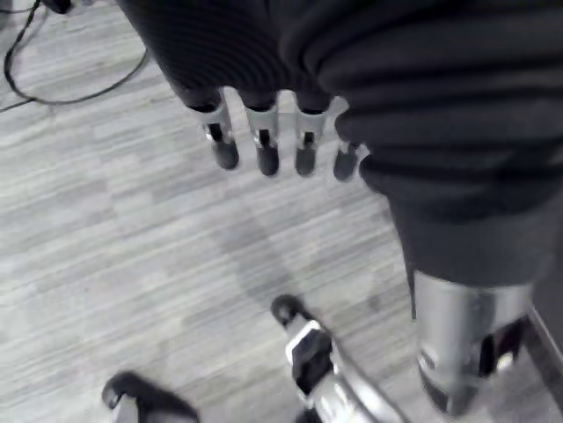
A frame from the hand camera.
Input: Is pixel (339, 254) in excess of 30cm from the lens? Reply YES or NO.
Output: YES
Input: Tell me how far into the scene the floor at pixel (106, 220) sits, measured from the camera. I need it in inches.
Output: 22.5in
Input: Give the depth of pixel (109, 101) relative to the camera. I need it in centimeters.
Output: 65.2cm
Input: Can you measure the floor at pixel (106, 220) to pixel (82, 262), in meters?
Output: 0.096m
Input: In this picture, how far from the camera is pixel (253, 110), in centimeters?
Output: 15.3cm
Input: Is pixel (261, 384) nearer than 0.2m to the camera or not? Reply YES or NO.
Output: NO
